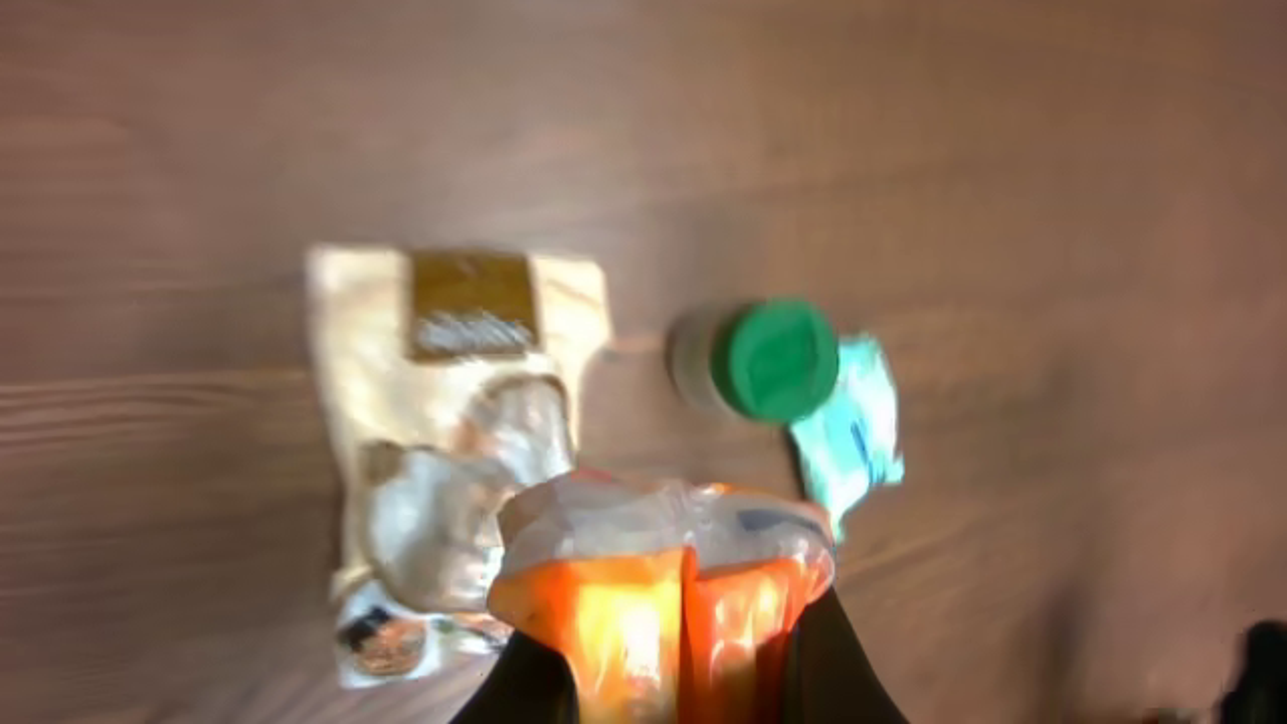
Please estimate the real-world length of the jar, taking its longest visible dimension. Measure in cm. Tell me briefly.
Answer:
Roughly 9.9 centimeters.
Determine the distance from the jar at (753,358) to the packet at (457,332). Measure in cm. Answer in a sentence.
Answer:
They're about 15.3 centimeters apart.
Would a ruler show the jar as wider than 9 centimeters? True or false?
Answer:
False.
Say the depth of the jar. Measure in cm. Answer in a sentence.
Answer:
The jar sits about 33.4 centimeters away.
